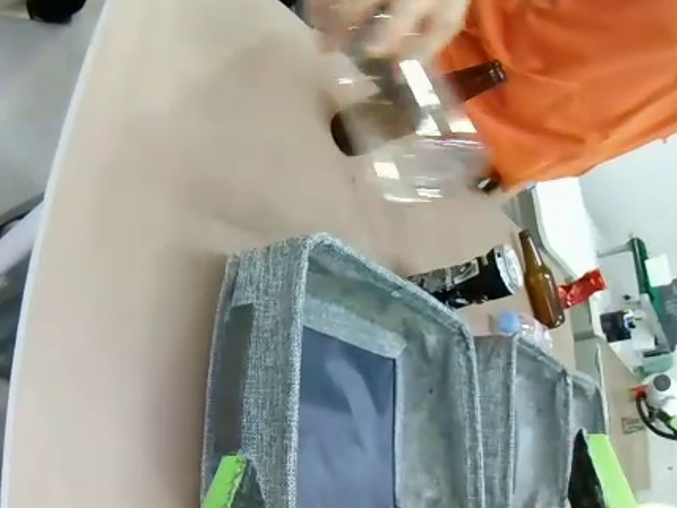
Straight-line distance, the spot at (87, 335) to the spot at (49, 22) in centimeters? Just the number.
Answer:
132.3
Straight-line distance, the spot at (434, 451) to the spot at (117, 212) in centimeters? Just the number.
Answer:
39.0
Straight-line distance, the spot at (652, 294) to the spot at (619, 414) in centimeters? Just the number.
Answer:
47.2
